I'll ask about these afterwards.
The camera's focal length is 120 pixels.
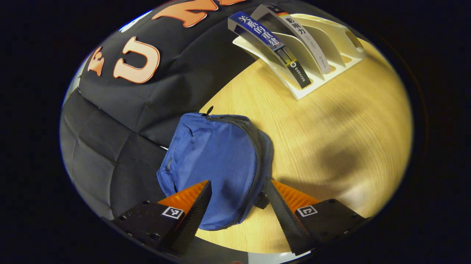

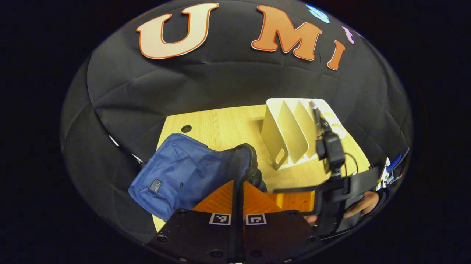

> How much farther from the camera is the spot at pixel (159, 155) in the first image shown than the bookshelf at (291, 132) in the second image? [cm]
31.1 centimetres.
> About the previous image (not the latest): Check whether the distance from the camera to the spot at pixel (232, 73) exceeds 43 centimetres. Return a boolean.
True
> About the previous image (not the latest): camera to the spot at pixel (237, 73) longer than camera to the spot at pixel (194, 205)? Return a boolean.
True
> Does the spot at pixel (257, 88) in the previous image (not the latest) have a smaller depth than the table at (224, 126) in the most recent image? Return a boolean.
True
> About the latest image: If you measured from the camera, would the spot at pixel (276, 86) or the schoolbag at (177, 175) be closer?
The schoolbag at (177, 175).
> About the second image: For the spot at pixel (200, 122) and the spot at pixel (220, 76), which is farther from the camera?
The spot at pixel (200, 122).
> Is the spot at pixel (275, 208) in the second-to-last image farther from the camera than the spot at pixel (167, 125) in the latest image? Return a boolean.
False
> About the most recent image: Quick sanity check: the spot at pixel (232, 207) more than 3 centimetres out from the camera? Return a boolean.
True
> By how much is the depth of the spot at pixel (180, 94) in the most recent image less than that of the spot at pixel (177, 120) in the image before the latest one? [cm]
22.4 centimetres.
